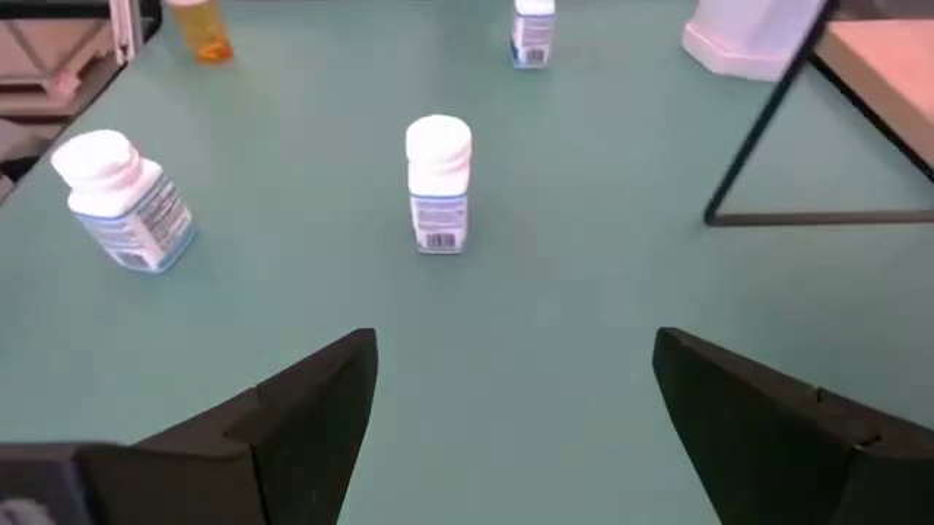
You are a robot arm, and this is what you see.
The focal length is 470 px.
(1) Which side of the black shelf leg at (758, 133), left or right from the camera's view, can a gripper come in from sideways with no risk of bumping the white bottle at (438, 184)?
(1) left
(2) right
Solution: 2
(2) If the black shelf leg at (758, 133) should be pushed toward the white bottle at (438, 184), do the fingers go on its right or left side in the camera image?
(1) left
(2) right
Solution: 2
